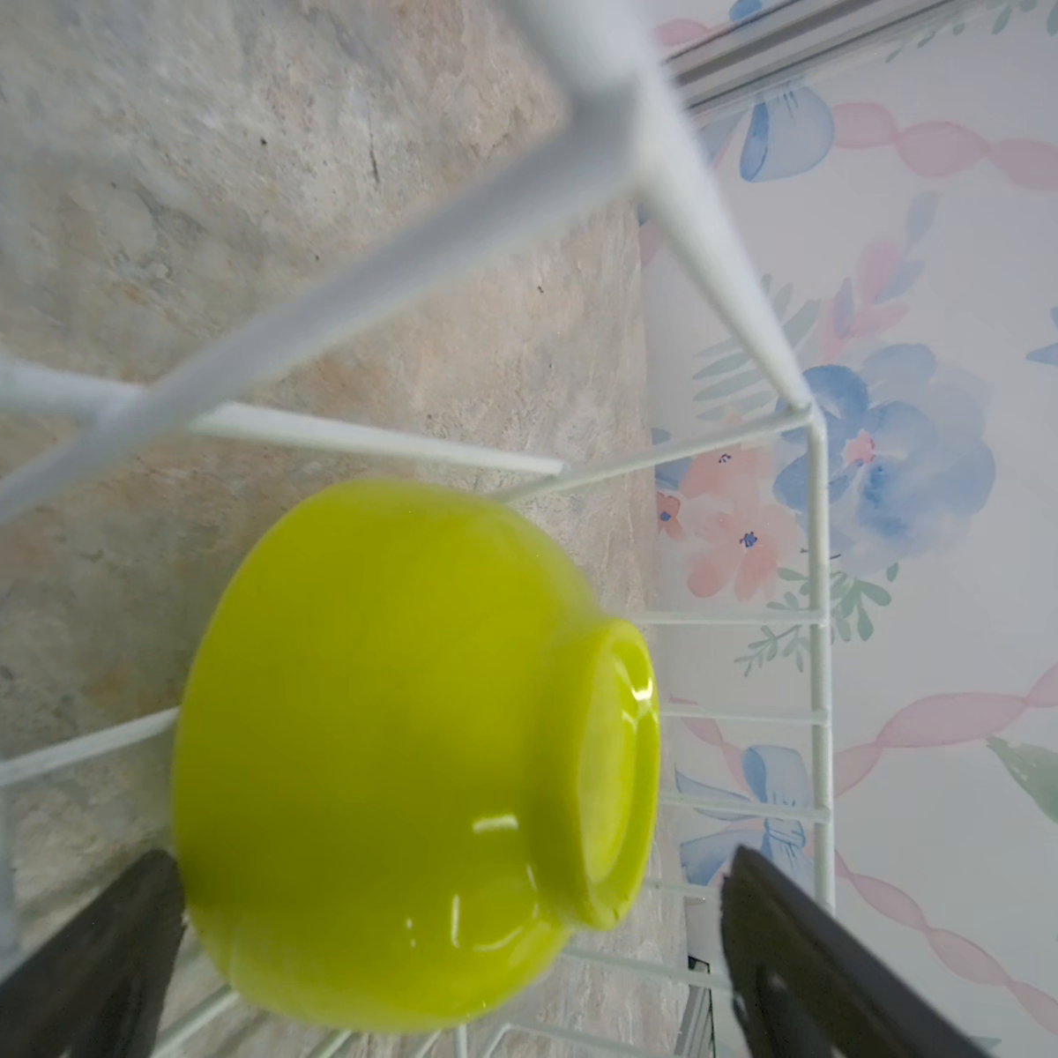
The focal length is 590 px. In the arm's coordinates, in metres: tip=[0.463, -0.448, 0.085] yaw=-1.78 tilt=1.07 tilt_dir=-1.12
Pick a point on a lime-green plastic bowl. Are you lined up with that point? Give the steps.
Lime-green plastic bowl: pixel (415, 773)
Going straight down, the gripper lands at: (446, 886)
Gap right in the image ≈ -0.012 m
Gap up in the image ≈ 0.019 m
Image right, in the arm's axes = (cos(yaw), sin(yaw)) = (cos(-1.78), sin(-1.78)) = (-0.208, -0.978)
Image up, in the arm's axes = (-sin(yaw), cos(yaw)) = (0.978, -0.208)
Move = gap right × image right + gap up × image up = -0.012 × (-0.208, -0.978) + 0.019 × (0.978, -0.208) = (0.021, 0.008) m
New position = tip + move = (0.463, -0.448) + (0.021, 0.008) = (0.484, -0.440) m
Distance to move = √(0.021² + 0.008²) = 0.022 m
Lined up (within 0.02 m)? 0.022 ≥ 0.02, so no
